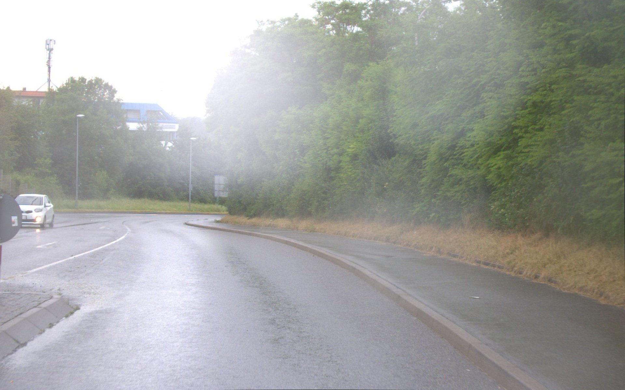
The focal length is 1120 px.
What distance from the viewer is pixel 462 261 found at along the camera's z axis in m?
21.2

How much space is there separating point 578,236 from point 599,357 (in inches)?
360

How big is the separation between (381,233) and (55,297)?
19694mm

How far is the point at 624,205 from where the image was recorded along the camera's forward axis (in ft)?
50.4

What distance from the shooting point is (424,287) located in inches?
618

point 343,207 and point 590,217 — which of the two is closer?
point 590,217

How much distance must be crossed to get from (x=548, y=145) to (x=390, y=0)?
3331 centimetres

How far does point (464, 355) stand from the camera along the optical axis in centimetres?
1003

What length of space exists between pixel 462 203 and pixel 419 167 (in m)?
4.17

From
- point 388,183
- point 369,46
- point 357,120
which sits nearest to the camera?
point 388,183

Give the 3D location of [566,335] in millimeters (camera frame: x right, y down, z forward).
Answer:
(2374, 1337, 10346)

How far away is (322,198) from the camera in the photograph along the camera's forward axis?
4555 centimetres

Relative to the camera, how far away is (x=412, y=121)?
32370mm

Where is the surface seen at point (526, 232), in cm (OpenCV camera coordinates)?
(398, 77, 2054)

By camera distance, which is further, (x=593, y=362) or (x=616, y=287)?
(x=616, y=287)

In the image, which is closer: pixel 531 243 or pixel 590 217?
pixel 590 217

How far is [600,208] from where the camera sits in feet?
53.8

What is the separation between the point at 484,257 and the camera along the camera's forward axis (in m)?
21.1

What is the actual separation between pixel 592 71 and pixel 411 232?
12977mm

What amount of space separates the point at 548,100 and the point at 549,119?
37.8 inches

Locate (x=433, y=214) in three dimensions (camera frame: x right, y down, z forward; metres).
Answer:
(3.14, 0.60, 28.59)

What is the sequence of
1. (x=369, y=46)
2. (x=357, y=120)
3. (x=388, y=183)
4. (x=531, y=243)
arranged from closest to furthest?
1. (x=531, y=243)
2. (x=388, y=183)
3. (x=357, y=120)
4. (x=369, y=46)

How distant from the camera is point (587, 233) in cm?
1776
